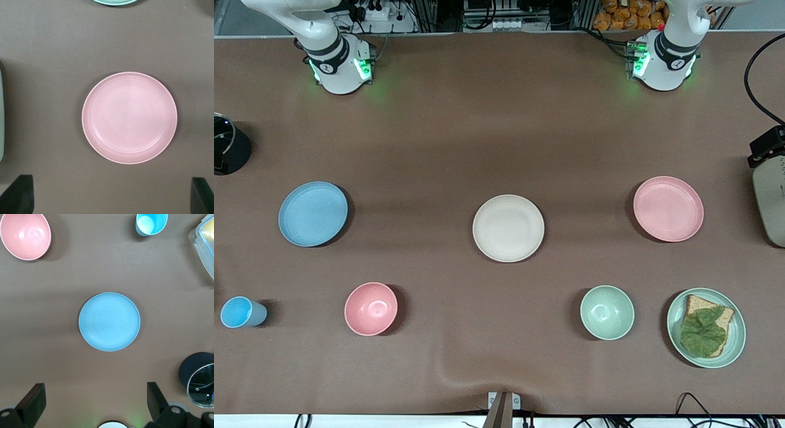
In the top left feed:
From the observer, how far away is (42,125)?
1.966 feet

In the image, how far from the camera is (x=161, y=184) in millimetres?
610

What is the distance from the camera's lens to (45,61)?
1.864 feet

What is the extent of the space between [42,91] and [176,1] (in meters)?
0.338

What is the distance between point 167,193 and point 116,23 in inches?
15.55

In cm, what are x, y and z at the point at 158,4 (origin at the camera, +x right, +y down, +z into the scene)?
(10.6, -21.0, 52.7)

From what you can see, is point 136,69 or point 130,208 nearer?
point 136,69

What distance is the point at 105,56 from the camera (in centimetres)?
55.8

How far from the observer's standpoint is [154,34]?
541 millimetres

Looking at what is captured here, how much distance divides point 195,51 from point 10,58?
0.388 metres

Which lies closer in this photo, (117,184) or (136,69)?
(136,69)

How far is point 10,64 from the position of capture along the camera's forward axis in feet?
1.882

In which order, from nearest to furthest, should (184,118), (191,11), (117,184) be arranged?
(191,11)
(184,118)
(117,184)

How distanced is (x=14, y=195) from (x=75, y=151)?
0.476 metres

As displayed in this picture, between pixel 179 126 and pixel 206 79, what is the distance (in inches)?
4.64

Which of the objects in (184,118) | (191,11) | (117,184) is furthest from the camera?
(117,184)

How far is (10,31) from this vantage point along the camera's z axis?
1.834 feet

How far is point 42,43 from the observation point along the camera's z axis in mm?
560

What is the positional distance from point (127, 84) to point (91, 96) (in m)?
0.079

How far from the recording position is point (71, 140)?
0.603m

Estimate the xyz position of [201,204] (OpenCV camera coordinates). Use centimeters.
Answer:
(4.5, 4.7, 12.6)

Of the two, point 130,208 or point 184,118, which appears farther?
point 130,208

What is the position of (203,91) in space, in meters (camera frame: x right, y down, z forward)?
(0.208, -0.034, 0.559)
